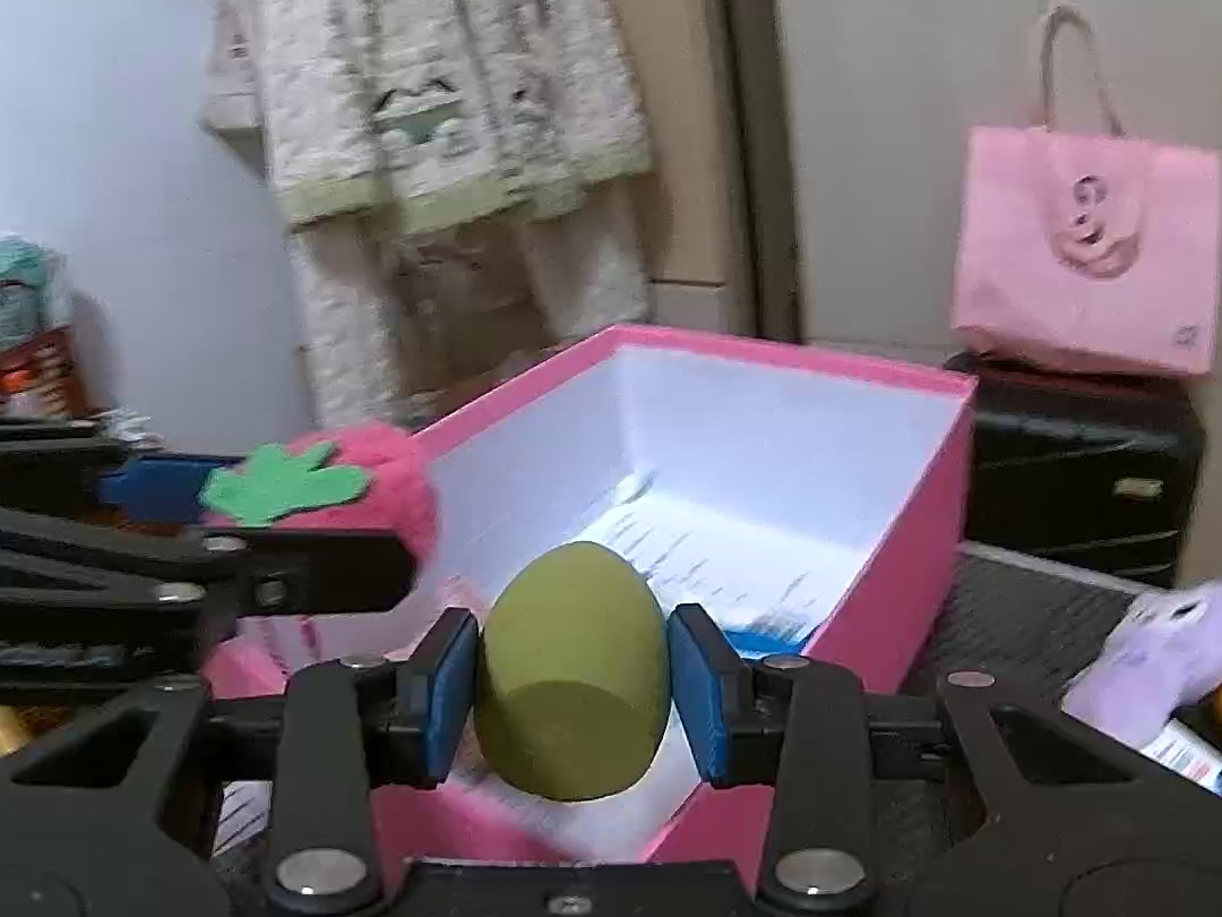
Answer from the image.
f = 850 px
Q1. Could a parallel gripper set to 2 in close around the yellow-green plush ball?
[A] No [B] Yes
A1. [B]

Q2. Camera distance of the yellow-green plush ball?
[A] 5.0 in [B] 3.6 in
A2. [A]

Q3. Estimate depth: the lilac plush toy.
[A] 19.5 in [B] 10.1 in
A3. [B]

